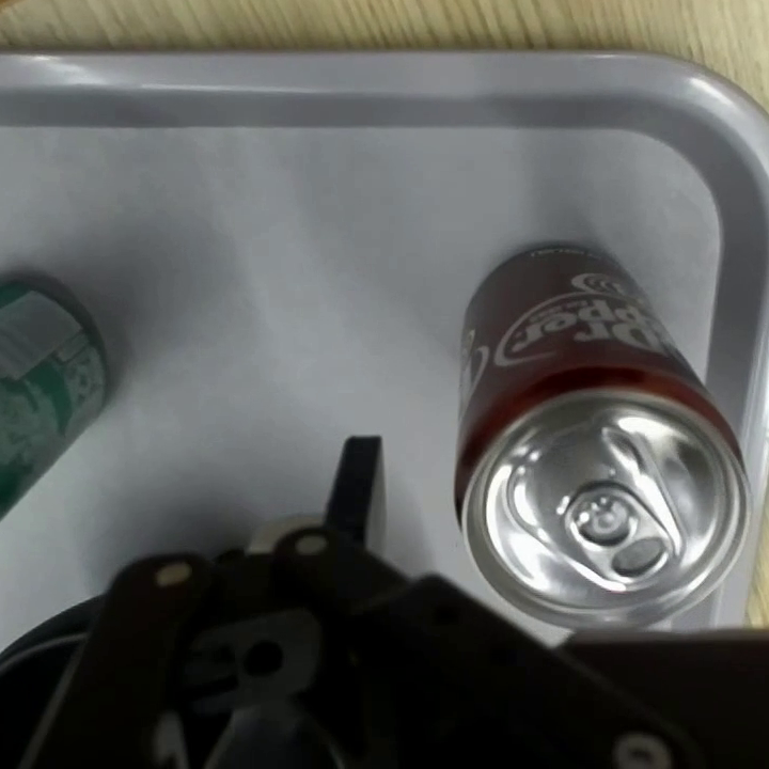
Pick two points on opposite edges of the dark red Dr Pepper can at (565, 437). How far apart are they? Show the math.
True size ~ 5.0 cm
Edge pixels: (459, 437), (734, 437)
Size in pixels = 734 - 459 = 275 px
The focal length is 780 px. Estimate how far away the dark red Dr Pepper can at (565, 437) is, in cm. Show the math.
Distance from the camera = focal length * true size / size in pixels = 780 * 5.0 / 275 = 14.2 cm
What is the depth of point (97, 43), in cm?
21.8
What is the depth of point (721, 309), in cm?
23.6
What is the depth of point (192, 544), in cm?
28.0
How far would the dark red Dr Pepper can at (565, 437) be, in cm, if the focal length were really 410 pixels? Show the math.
Distance from the camera = focal length * true size / size in pixels = 410 * 5.0 / 275 = 7.5 cm
